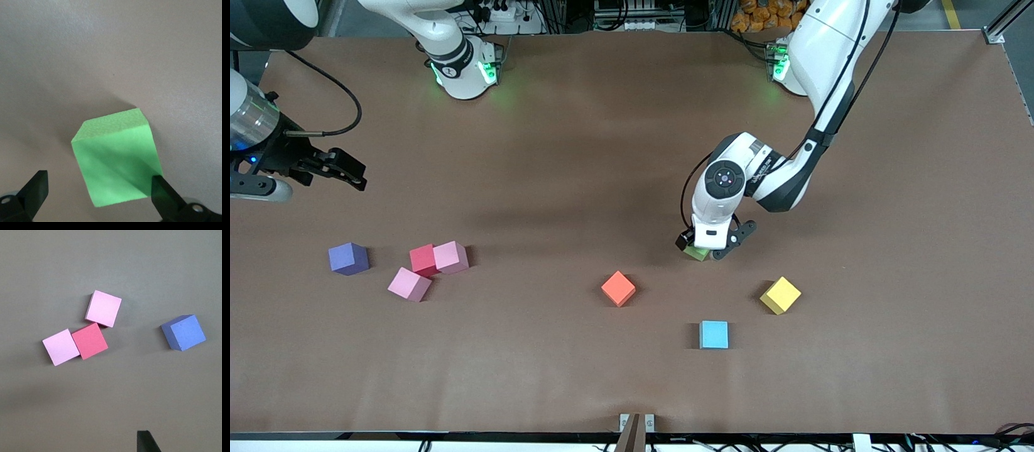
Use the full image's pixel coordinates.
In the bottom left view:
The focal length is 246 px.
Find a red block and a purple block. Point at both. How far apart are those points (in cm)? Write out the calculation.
Red block: at (90, 341), depth ~ 51.4 cm
Purple block: at (183, 332), depth ~ 51.8 cm
Gap across the image ~ 19.9 cm
Depth gap = 51.8 - 51.4 = 0.4 cm
Total distance = sqrt(gap across the image**2 + depth gap**2) = sqrt(19.9**2 + 0.4**2) = 19.9 cm
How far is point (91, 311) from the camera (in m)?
0.509
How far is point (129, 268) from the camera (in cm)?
56.3
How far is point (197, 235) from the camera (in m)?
0.561
